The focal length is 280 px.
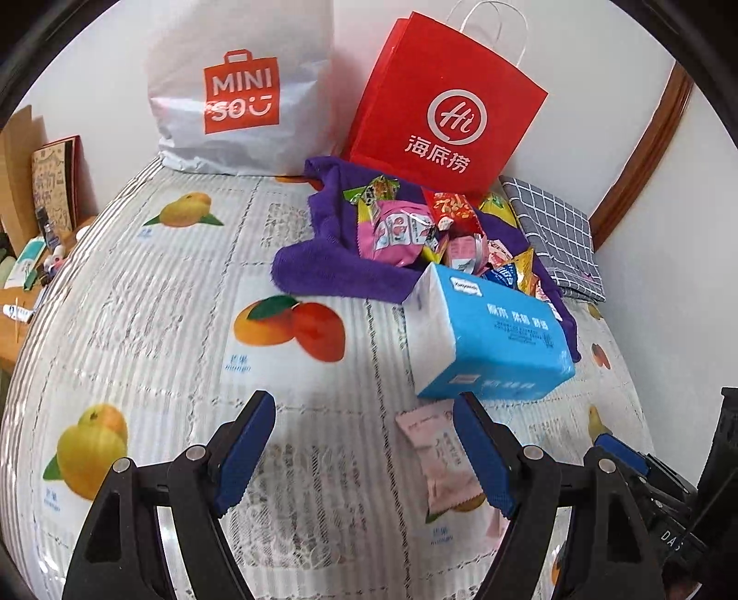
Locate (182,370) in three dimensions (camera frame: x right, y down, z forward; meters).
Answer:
(-0.115, 0.032, 0.152)

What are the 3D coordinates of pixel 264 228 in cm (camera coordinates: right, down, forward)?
(-9.7, -9.0, 25.5)

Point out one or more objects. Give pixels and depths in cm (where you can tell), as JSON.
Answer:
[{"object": "purple cloth", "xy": [323, 268], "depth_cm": 21.0}, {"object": "folded grey checked cloth", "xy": [554, 236], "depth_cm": 46.6}, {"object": "red paper bag", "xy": [443, 106], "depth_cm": 27.8}, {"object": "white Miniso bag", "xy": [240, 88]}, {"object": "blue tissue pack", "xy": [489, 342], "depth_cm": 17.9}]

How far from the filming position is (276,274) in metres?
0.203

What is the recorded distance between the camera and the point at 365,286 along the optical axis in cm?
23.1

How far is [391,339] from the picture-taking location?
22.8 cm

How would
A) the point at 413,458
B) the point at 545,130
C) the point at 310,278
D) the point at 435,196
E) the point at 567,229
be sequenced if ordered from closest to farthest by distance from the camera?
the point at 413,458 → the point at 310,278 → the point at 435,196 → the point at 545,130 → the point at 567,229

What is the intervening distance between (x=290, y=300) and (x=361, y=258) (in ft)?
0.211

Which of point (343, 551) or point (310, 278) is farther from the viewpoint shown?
point (310, 278)

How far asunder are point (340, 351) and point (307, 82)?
0.282 meters

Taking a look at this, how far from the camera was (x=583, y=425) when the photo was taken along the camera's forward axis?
0.814 feet

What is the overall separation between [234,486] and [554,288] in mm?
428

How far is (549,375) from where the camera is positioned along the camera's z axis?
0.657 feet

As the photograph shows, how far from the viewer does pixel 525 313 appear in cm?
21.6

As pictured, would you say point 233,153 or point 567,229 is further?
point 567,229

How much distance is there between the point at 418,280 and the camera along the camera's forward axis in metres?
0.233

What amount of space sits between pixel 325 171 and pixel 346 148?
0.097 metres

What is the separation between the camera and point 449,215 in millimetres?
248
